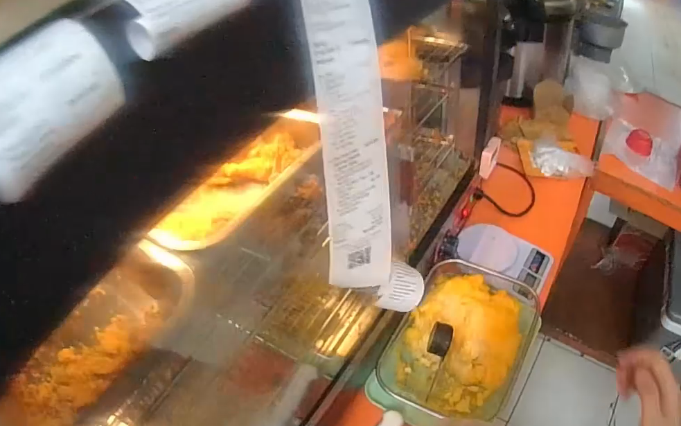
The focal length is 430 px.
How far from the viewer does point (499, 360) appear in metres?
0.615

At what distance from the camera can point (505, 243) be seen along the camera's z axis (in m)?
0.799

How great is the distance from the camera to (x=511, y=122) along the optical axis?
1.116 meters

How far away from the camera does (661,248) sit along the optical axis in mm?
1337

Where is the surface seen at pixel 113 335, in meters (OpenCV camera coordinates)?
(-0.199, 0.103, 0.322)

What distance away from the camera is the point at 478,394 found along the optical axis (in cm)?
61.4

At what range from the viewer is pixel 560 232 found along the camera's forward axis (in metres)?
0.842

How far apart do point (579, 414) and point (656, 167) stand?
3.118ft

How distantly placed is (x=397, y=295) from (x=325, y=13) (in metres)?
0.275

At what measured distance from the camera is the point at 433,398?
0.626 m

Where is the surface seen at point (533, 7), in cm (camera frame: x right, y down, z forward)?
(51.1, -56.3, 95.9)

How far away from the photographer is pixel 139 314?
0.337 m

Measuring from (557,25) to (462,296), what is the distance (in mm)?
882

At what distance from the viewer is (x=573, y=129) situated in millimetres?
1015

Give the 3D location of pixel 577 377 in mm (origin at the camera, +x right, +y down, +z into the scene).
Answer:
(931, 617, 1379)
